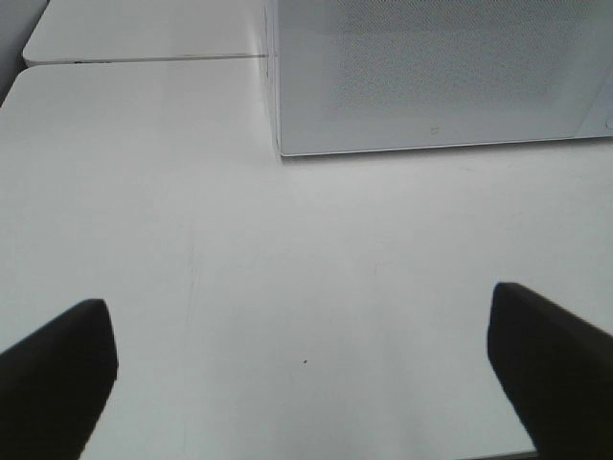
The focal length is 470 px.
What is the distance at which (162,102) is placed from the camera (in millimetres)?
601

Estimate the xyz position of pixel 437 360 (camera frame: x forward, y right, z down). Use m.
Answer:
(0.370, 0.103, 0.118)

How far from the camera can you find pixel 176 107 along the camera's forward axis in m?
0.594

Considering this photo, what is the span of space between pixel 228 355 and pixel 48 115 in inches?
15.70

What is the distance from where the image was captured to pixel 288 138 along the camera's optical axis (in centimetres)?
49.0

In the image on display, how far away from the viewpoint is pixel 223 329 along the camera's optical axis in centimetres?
38.5

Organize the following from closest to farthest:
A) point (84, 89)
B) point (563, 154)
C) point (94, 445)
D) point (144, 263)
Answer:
1. point (94, 445)
2. point (144, 263)
3. point (563, 154)
4. point (84, 89)

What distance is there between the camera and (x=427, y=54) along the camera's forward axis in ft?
1.451

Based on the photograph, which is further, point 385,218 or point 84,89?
point 84,89

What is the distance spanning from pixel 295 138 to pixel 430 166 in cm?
15.5

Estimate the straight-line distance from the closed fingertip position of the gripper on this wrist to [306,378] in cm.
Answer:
25.6

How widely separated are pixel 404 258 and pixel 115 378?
1.125 ft

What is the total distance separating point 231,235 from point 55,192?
0.195 meters

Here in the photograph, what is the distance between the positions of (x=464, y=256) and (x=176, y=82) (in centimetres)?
42.8

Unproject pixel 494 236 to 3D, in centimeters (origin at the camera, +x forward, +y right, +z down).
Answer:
(45.7, 18.3, 2.6)

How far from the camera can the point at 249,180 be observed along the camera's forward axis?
506mm

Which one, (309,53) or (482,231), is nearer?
(309,53)

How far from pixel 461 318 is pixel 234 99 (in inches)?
15.17

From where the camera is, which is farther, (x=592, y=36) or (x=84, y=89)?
(x=84, y=89)

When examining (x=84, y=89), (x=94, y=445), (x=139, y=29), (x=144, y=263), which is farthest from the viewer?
(x=139, y=29)

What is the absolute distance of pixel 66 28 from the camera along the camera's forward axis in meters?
0.729

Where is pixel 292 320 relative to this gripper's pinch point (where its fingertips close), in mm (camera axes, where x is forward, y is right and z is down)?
(271, -10, 61)

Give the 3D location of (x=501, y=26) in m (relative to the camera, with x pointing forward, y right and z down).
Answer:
(0.432, 0.178, -0.165)

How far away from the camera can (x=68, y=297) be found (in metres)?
0.404

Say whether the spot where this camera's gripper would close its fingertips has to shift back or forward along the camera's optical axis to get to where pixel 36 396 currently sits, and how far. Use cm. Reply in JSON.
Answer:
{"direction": "back", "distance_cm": 3.2}

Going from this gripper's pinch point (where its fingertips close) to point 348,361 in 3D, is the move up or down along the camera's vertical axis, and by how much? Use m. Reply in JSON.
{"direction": "down", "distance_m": 0.087}

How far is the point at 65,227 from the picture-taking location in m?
0.458
